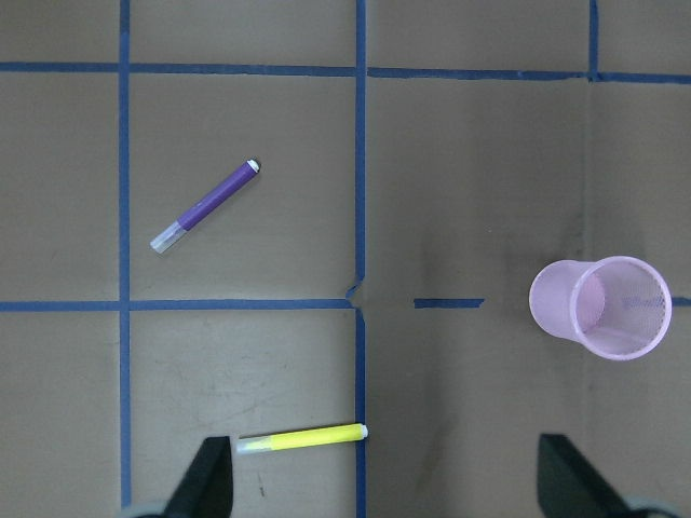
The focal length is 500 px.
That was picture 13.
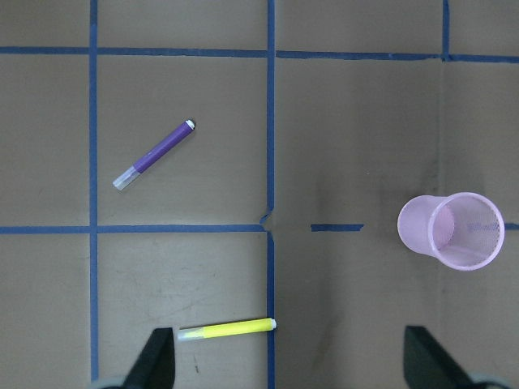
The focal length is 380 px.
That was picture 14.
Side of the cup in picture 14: right.
